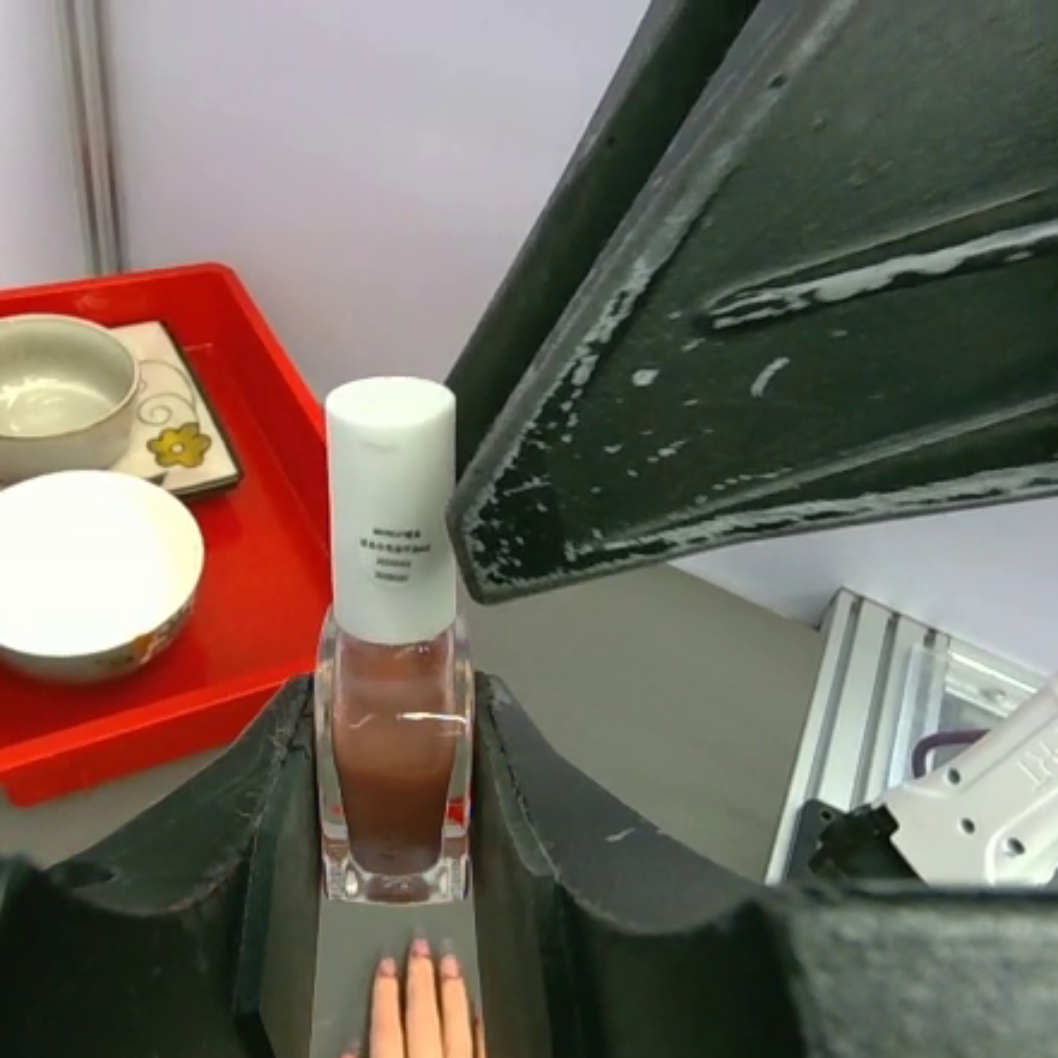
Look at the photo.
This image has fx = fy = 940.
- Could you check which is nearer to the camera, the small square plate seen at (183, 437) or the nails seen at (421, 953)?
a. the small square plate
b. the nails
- b
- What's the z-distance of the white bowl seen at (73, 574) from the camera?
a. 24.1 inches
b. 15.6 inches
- a
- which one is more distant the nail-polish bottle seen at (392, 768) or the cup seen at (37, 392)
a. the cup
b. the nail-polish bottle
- a
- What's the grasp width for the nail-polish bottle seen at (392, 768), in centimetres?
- 1.9 centimetres
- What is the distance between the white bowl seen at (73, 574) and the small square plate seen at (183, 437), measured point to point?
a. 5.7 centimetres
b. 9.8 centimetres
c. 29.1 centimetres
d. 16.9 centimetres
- d
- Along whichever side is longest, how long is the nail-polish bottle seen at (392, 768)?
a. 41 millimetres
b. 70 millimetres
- b
